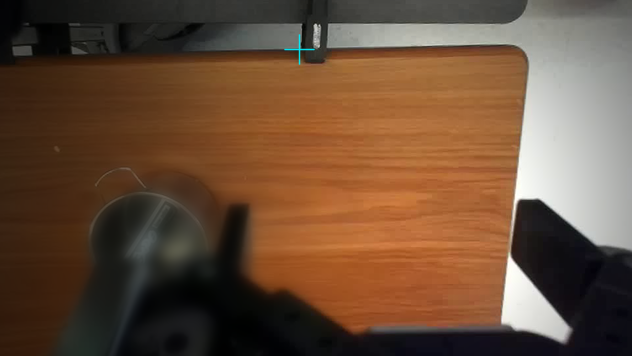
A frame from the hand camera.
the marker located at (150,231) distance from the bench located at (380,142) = 20.6cm.
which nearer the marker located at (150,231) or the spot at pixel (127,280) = The spot at pixel (127,280).
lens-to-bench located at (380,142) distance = 42.2cm.
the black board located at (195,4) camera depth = 40.4cm.
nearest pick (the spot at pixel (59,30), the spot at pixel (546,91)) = The spot at pixel (59,30).
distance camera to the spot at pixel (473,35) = 118.9cm.
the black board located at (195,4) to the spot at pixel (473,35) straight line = 94.5cm.
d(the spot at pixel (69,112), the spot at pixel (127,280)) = 35.1cm.
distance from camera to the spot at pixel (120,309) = 9.6cm.
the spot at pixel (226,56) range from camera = 40.3cm.
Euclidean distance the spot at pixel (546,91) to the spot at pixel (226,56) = 112.3cm.
